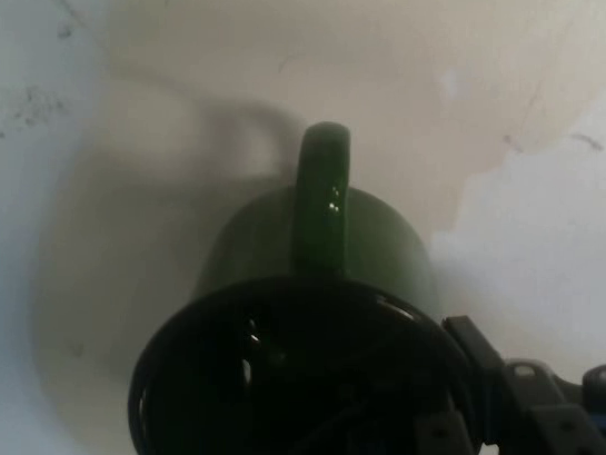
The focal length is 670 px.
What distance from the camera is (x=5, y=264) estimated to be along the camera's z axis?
24.1cm

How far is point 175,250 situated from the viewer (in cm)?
23.5

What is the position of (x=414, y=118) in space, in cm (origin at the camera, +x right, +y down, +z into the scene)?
(3.5, -3.5, 21.4)

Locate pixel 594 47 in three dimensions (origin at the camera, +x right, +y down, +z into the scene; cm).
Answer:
(8.8, -5.4, 20.3)

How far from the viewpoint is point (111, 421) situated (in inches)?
10.17

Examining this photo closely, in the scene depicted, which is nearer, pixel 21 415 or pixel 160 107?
pixel 160 107

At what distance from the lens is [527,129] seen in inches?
8.37

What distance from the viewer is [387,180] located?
22.1 cm

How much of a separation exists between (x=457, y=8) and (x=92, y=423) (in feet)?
0.647

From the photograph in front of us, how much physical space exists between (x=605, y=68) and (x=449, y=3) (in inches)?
2.03

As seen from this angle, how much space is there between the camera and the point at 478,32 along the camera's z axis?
0.671 ft

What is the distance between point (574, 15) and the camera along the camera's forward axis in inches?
7.90

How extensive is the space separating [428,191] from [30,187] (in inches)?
5.23

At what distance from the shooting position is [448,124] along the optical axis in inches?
8.41

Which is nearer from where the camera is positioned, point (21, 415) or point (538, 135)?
point (538, 135)

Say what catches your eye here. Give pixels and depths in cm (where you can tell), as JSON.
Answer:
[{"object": "white tabletop", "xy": [592, 175], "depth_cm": 21.6}, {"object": "dark green mug", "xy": [301, 344]}]

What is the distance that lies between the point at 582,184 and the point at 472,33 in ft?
0.199
